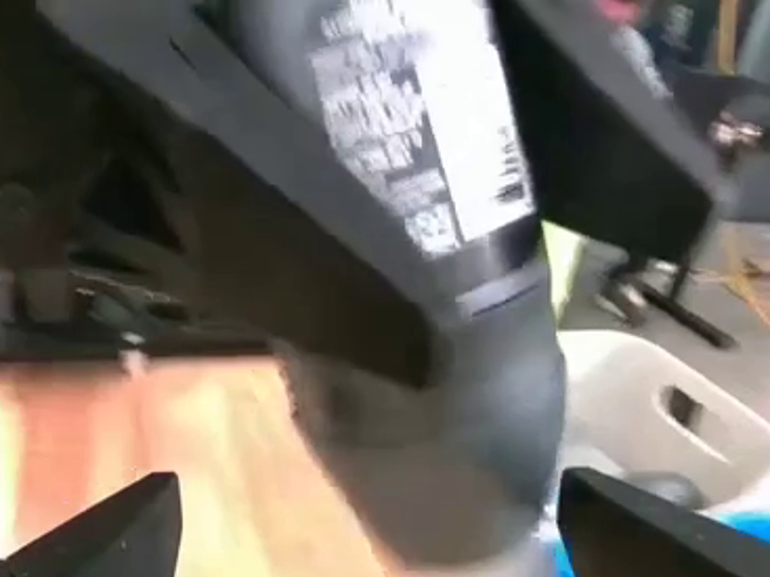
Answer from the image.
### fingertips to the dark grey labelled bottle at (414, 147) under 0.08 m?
Yep.

